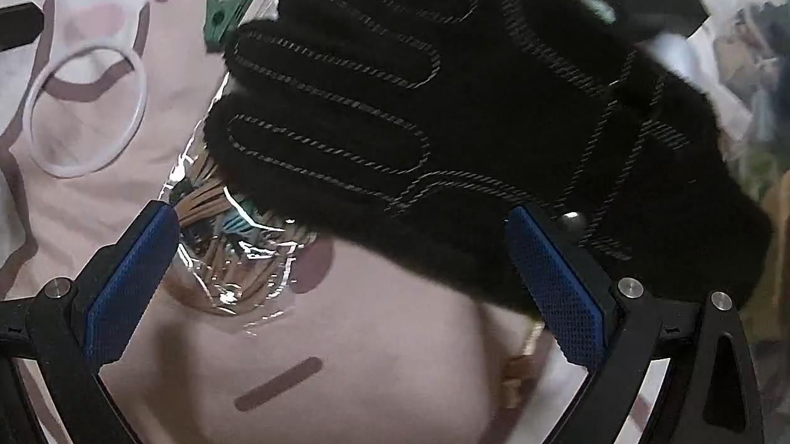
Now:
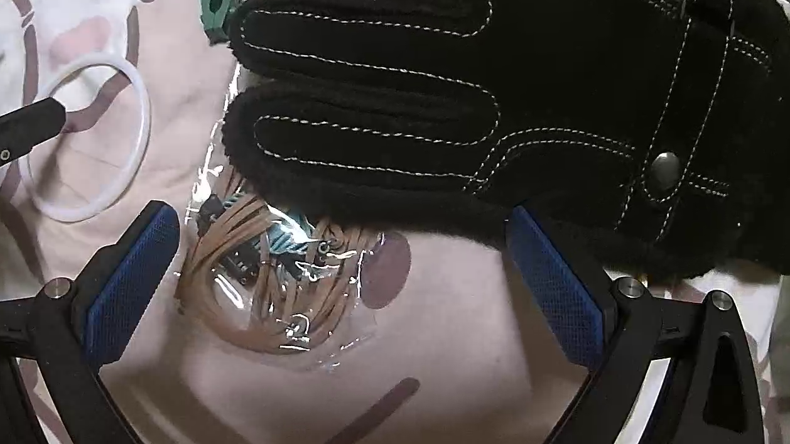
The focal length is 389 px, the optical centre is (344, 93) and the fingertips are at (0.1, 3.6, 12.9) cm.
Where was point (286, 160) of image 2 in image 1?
[250, 158]
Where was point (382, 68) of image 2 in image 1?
[339, 100]
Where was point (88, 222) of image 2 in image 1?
[75, 179]
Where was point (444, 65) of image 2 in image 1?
[391, 106]
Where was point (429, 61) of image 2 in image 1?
[379, 100]
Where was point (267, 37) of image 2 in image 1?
[254, 58]
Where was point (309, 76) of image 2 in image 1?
[281, 96]
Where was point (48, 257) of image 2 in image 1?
[35, 202]
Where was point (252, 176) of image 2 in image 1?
[220, 167]
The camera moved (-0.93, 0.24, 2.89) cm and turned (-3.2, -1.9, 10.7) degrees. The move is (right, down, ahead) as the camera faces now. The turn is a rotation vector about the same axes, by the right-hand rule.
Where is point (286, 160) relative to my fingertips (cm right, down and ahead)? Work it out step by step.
In image 1: (250, 158)
Lens distortion: too large to triangulate
Depth: about 10.6 cm
Right of the camera = (x - centre x) * depth / focal length = (286 - 344) * 10.6 / 389 = -1.6 cm
Down from the camera = (y - centre y) * depth / focal length = (160 - 93) * 10.6 / 389 = 1.8 cm
Offset = (right, down, depth) - fingertips = (-1.6, 1.8, 10.6) - (0.1, 3.6, 12.9) = (-1.7, -1.8, -2.3) cm
Would closing now pinch that exact spot? no
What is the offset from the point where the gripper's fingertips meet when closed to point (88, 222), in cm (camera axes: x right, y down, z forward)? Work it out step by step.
In image 1: (75, 179)
Lens distortion: too large to triangulate
Depth: about 12.7 cm
Right of the camera: about -10.5 cm
Down from the camera: about 5.2 cm
Offset = (right, down, depth) - fingertips = (-10.5, 5.2, 12.7) - (0.1, 3.6, 12.9) = (-10.6, 1.6, -0.2) cm
Would closing now pinch that exact spot? no
